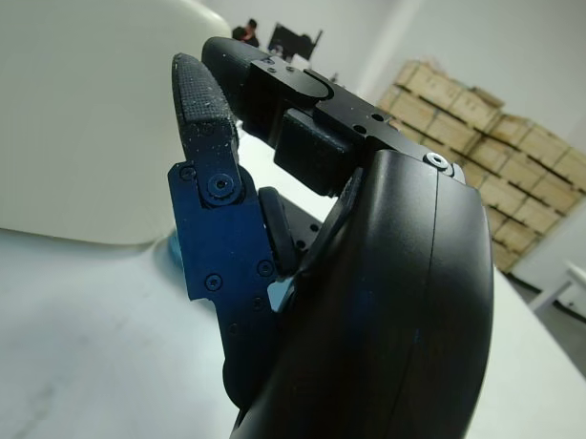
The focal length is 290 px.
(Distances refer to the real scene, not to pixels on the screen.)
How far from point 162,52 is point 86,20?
0.109 feet

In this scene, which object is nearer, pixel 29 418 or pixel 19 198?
pixel 29 418

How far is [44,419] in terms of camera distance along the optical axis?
0.394 feet

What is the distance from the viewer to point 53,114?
14.5 centimetres

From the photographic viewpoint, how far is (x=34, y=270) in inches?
6.52

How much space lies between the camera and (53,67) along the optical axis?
0.432 ft

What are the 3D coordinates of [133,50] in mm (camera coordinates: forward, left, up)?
(138, 79, 84)

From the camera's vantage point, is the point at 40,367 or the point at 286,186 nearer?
the point at 40,367

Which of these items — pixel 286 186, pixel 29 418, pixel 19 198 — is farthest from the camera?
pixel 286 186

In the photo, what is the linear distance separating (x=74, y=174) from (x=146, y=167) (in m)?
0.039

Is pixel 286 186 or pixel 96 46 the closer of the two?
pixel 96 46

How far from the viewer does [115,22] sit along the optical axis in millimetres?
127

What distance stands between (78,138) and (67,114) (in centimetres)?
1.4

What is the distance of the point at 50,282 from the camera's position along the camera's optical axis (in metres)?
0.165

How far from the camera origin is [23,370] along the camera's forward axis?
0.129m

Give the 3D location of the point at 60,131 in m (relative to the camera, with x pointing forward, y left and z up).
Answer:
(0.151, 0.126, 0.048)

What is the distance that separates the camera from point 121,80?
0.145 meters

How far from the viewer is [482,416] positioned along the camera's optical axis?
266mm

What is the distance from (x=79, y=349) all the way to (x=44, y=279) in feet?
0.167

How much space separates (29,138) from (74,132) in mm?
22

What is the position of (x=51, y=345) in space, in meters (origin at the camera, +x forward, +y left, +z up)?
(0.142, 0.123, -0.064)

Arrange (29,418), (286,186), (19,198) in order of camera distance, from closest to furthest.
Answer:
1. (29,418)
2. (19,198)
3. (286,186)

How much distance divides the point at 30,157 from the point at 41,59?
0.055 meters
